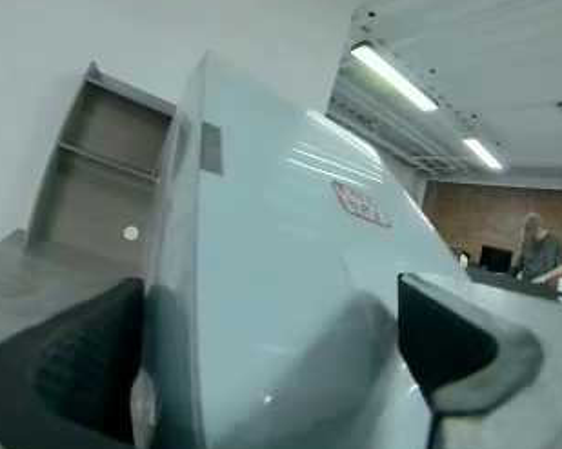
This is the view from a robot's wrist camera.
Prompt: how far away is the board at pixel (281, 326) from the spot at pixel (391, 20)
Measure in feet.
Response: 8.9

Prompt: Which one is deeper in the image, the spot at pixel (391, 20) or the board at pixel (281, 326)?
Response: spot at pixel (391, 20)

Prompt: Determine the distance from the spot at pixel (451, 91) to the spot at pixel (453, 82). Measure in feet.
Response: 0.7

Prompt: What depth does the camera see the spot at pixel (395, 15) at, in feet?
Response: 5.8

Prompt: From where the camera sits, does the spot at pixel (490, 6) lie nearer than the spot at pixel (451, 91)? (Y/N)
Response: Y

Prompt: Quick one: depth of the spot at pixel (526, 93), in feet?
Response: 7.0

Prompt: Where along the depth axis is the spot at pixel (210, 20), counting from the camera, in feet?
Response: 2.9

